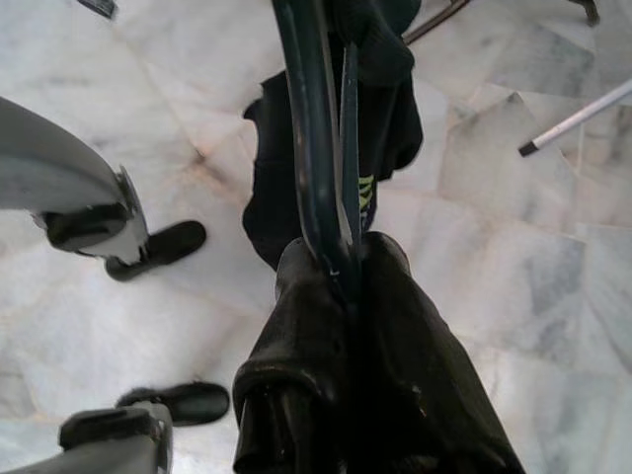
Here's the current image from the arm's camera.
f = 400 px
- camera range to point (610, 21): 99.5 centimeters
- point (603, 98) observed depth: 78.0 centimeters
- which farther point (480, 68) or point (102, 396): point (480, 68)
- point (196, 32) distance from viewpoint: 90.9 centimeters
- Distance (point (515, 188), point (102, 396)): 91.7 centimeters
